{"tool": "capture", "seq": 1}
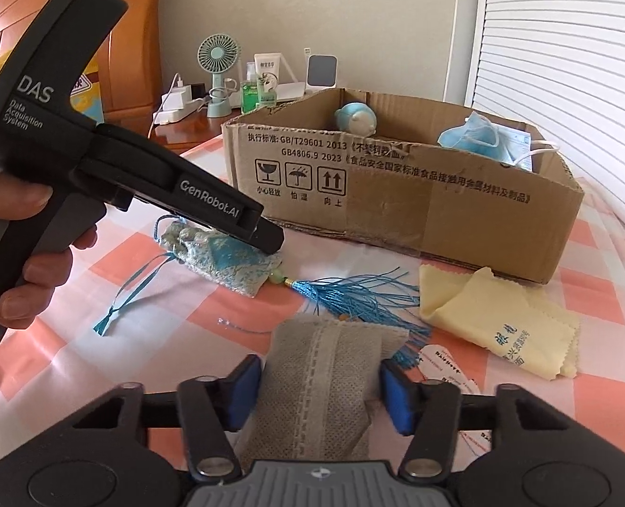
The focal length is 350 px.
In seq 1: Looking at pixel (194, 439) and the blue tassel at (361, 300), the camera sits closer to pixel (194, 439).
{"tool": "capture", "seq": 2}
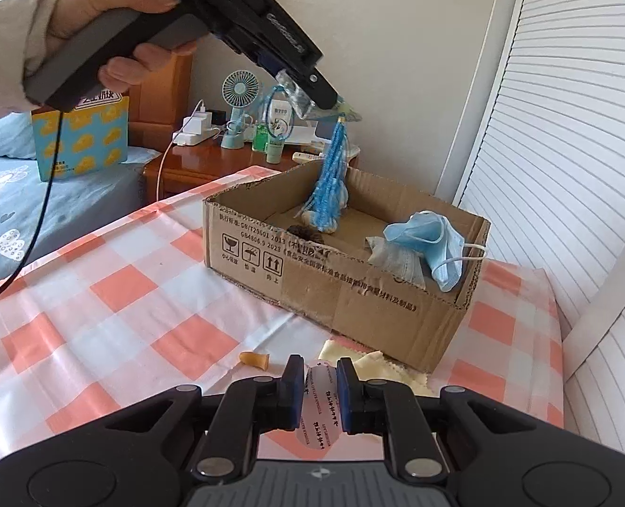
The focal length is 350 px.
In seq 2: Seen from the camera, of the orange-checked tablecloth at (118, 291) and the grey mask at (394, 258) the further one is the grey mask.
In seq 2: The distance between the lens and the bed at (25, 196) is 58.8 cm.
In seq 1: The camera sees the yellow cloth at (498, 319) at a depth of 18.1 cm.
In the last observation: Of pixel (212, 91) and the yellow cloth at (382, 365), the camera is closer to the yellow cloth at (382, 365).
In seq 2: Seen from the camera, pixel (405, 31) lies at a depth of 85.2 cm.
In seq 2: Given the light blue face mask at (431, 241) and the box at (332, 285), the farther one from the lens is the light blue face mask.
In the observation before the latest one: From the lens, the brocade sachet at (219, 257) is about 20.8 cm away.
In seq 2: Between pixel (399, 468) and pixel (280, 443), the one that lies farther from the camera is pixel (280, 443).
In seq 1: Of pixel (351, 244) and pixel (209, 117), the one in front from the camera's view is pixel (351, 244).
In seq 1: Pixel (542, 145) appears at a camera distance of 27.1 cm.
